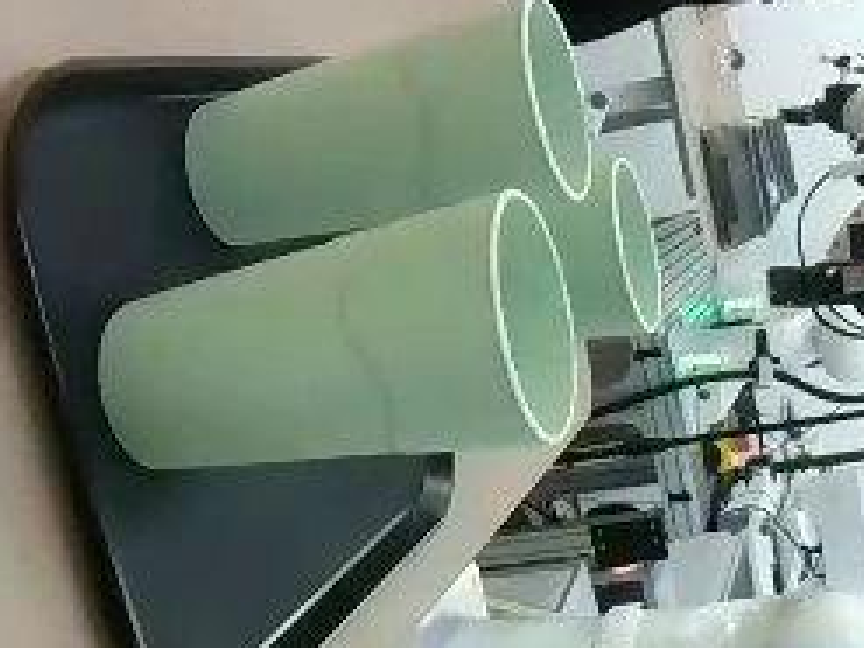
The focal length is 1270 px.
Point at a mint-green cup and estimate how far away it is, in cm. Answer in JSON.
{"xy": [459, 113], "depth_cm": 46.7}
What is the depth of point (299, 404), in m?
0.42
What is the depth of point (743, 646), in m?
0.97
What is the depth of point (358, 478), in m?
0.64
